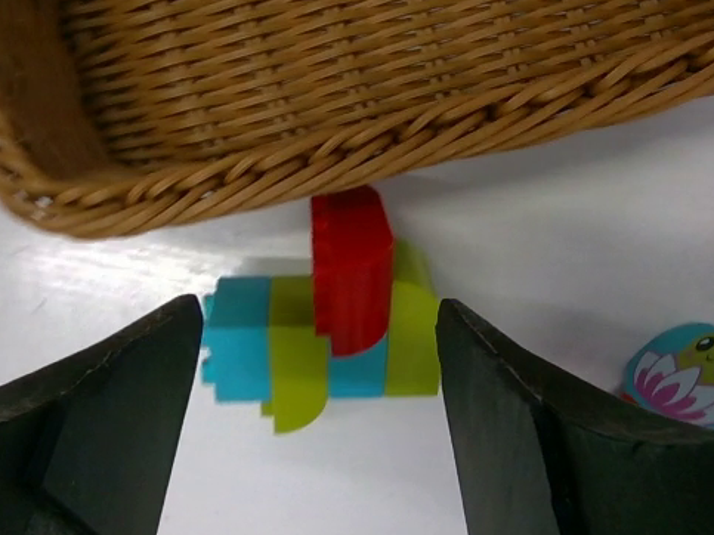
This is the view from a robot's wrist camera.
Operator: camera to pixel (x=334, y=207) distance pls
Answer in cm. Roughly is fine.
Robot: 19 centimetres.
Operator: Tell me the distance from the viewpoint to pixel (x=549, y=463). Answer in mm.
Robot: 72 millimetres.
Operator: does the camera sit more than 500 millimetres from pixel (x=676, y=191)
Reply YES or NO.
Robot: NO.
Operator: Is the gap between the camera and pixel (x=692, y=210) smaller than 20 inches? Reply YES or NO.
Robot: YES.
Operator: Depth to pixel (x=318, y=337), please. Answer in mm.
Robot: 191 millimetres.
